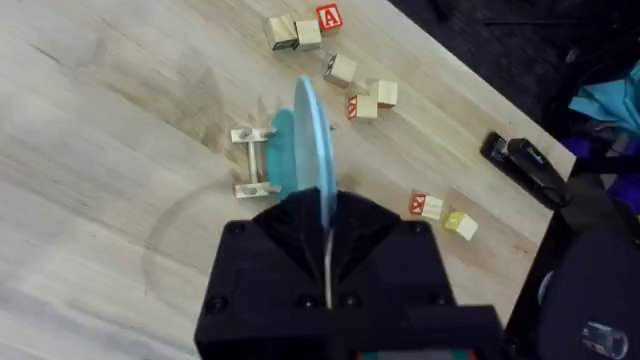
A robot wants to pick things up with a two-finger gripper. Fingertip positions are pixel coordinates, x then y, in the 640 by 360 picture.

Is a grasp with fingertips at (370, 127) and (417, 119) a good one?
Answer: No

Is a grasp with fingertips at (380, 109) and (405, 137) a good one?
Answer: No

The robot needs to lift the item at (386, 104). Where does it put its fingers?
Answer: [[369, 132], [372, 74]]

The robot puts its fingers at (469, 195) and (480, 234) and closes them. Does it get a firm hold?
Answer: No

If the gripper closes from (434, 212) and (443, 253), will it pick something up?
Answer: No

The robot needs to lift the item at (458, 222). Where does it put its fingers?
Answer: [[446, 247], [466, 202]]

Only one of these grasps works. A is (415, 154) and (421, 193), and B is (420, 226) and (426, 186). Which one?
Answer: B

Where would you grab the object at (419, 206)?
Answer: [[414, 221], [429, 191]]

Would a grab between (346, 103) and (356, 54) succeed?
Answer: No

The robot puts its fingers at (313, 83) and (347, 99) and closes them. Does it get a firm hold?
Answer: No

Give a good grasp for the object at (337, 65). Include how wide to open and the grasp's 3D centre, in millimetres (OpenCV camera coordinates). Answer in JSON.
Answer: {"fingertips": [[331, 98], [347, 51]], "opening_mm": 71, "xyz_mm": [20, -136, 497]}

